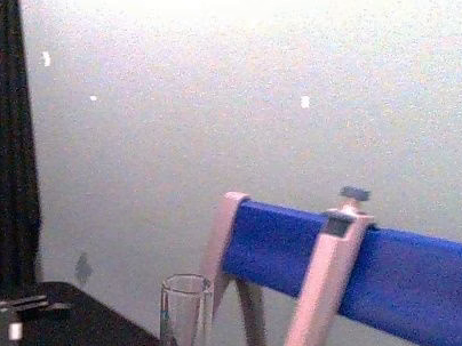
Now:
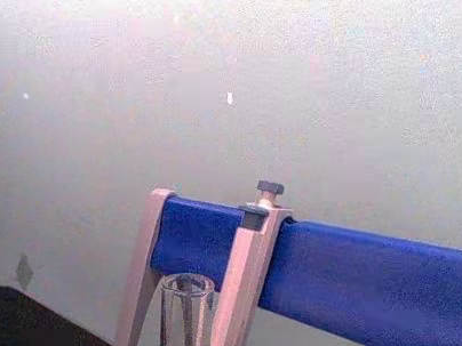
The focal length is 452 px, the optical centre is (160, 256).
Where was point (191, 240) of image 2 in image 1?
[266, 244]
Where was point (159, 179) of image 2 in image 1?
[230, 183]
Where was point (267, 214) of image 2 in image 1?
[352, 220]
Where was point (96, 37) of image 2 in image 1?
[167, 41]
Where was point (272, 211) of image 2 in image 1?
[358, 218]
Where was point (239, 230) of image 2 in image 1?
[321, 235]
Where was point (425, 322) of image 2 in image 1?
out of view
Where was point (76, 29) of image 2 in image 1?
[147, 33]
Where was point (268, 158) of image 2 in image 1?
[343, 164]
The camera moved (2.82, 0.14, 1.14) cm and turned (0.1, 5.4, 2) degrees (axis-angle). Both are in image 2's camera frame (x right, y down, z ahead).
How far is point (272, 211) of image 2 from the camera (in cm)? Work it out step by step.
Same point in image 1: (358, 218)
Lens distortion: small
Without the rotation = (358, 218) rotated by (-0.1, -5.4, -2) degrees = (308, 214)
Parallax in x = 308 - 272 = 36 px
Pixels from centre = 308 - 160 = 148 px
Depth = (focal length * move right - pixels from centre * move ahead) / parallax = (452 * 2.82 - 148 * 1.14) / 36 = (1274.64 - 168.72) / 36 = 1105.92 / 36 = 30.7 cm
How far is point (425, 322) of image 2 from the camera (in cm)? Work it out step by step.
Same point in image 1: out of view, so can't triangulate
Depth by eye ~ 25.3 cm
